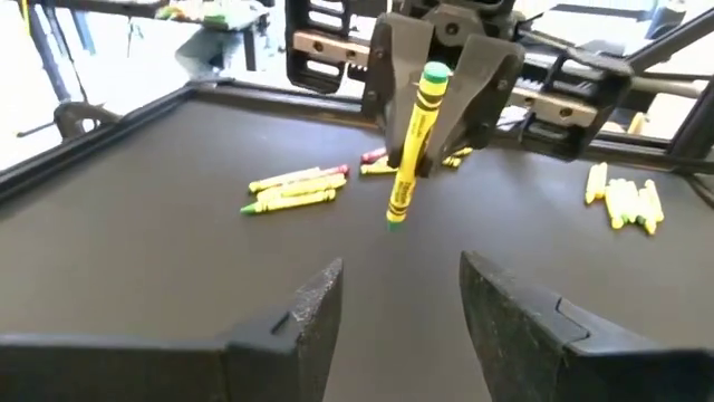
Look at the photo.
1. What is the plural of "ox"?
Oxen
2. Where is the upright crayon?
Between the far gripper's fingers
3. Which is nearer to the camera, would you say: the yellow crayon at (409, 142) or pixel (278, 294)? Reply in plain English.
The yellow crayon at (409, 142) is nearer.
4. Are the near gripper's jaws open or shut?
Open
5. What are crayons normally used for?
They are used for drawing and colouring.
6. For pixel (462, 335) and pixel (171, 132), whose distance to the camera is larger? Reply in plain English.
Pixel (171, 132) is the more distant one.
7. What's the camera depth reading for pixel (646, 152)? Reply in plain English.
Approximately 48.0 cm.
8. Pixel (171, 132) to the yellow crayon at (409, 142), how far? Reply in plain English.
About 41.8 cm, straight-line.
